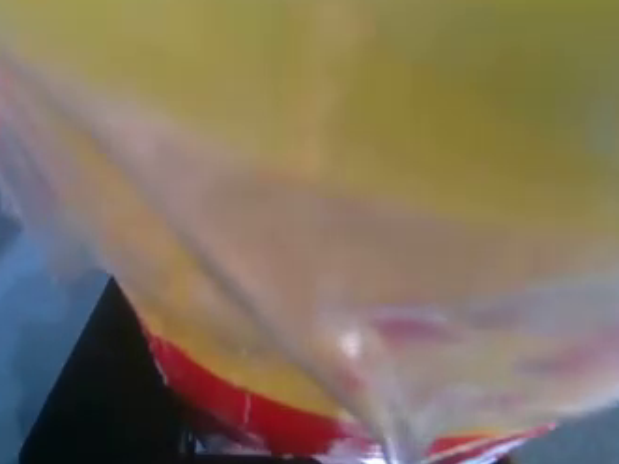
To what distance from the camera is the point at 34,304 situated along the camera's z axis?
10.34 inches

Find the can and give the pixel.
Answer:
[367,77]

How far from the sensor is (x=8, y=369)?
9.58 inches

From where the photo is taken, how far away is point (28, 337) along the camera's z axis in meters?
0.253

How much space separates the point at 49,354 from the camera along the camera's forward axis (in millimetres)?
250
